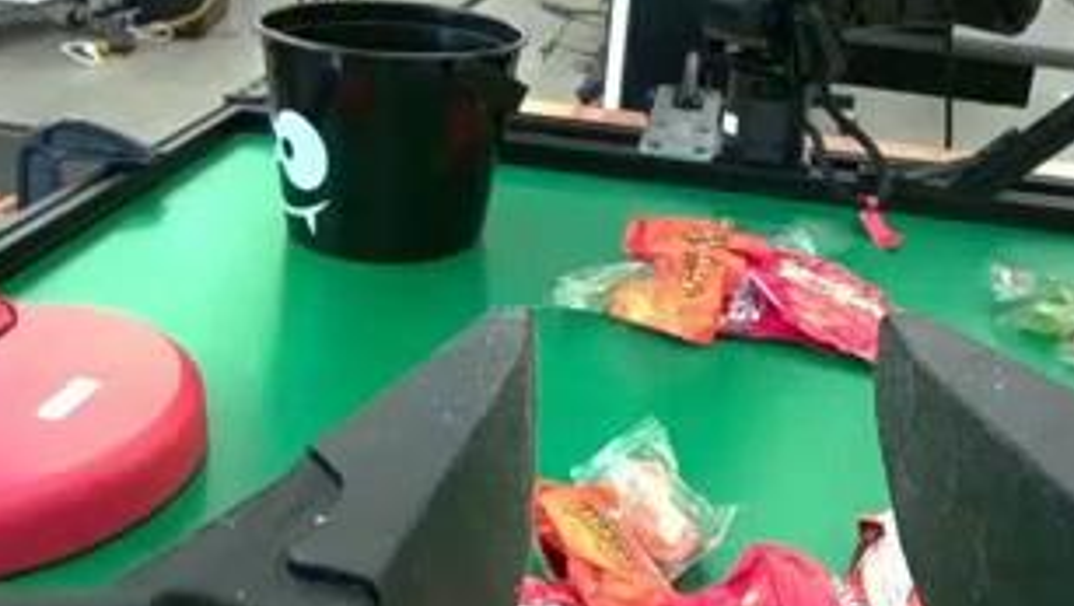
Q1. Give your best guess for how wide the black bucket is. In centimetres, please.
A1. 11.5 centimeters

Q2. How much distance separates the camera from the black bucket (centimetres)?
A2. 56.1 centimeters

